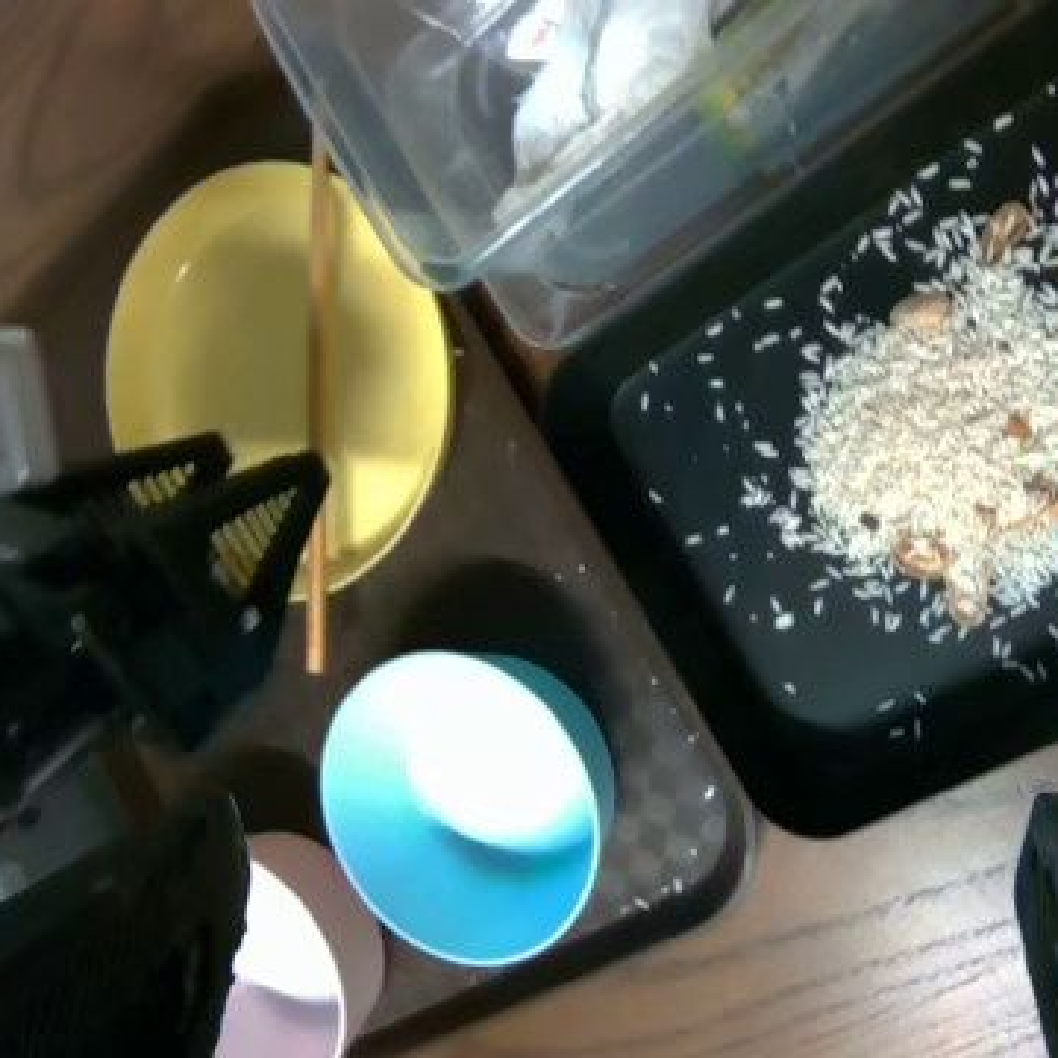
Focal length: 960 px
Say someone nudges the black tray at (836, 762) straight away from the middle of the picture. Would it slide right or left? Return JSON.
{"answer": "right"}
To slide the plate at (207, 342) to the nearest side edge of the photo, which way should it move, right or left? Return JSON.
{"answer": "left"}
